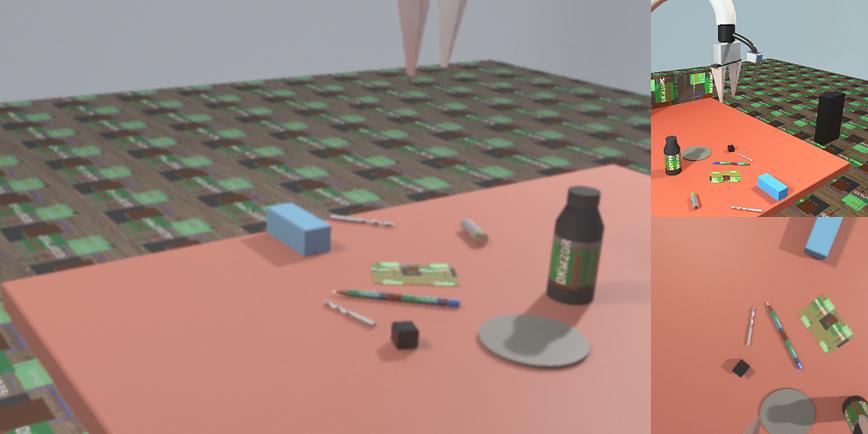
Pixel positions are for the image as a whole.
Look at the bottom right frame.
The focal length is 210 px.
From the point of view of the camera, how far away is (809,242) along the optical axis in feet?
0.897

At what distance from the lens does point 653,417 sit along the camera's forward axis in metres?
0.388

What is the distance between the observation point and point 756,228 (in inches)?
12.28

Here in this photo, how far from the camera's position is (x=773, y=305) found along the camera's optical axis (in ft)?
1.068

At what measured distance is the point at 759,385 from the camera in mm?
350

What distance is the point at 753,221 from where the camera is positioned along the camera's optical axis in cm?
31.1

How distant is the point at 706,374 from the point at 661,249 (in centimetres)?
20.8

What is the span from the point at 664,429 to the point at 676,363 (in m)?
0.125

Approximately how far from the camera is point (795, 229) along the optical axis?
303 mm

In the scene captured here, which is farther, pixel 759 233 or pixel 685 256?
pixel 685 256

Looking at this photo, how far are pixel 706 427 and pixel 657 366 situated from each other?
0.134 metres

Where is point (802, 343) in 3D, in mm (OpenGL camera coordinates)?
(70, -29, -327)

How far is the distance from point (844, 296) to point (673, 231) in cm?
27.8

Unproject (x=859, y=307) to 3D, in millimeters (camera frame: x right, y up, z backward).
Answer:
(158, 28, -304)

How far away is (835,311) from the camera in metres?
0.310
